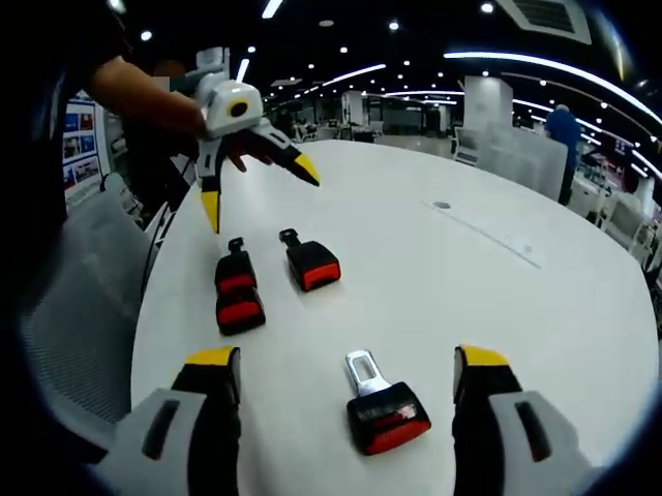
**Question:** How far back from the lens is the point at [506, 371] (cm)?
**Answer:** 6.5 cm

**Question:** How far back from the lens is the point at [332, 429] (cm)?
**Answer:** 12.4 cm

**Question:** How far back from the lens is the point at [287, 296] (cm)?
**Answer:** 24.3 cm

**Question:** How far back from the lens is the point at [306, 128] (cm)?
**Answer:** 519.7 cm

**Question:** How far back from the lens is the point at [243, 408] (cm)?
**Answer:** 13.4 cm

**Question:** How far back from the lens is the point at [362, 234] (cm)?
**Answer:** 35.1 cm

